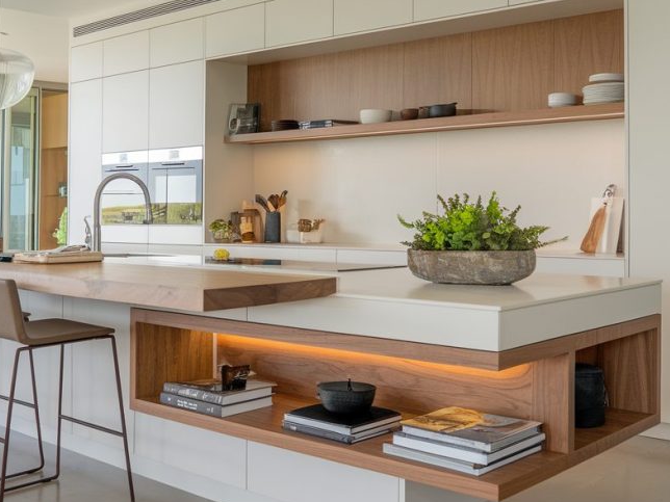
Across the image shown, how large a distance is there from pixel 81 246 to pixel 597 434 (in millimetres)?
2256

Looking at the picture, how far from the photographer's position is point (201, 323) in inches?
106

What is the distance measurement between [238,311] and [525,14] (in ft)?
8.94

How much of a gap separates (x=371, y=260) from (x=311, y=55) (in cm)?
163

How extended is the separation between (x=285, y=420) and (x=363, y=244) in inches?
129

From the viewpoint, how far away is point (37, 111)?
394 inches

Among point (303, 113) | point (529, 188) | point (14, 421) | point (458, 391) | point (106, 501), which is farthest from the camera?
point (303, 113)

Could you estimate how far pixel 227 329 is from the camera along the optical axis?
263 cm

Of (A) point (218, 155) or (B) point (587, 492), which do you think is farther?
(A) point (218, 155)

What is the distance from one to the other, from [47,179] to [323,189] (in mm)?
5307

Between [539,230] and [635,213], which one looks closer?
[539,230]

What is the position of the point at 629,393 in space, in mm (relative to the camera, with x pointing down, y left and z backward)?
(456, -942, -2748)

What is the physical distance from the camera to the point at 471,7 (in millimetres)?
4506

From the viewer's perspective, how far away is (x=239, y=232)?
5.99 meters

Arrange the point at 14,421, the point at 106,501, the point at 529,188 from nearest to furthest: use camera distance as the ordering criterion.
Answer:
the point at 106,501 < the point at 14,421 < the point at 529,188

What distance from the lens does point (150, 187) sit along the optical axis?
20.7 ft

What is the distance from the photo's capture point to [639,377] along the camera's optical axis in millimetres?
2728

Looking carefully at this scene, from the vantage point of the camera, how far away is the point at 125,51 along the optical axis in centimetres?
641

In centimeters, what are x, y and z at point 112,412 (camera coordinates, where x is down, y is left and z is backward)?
(65, 90, -331)

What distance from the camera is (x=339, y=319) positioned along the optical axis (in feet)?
7.79

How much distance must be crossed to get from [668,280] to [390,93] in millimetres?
2179

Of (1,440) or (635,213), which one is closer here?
(1,440)

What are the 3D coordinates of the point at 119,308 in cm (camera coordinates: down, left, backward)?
(23, 86, -326)
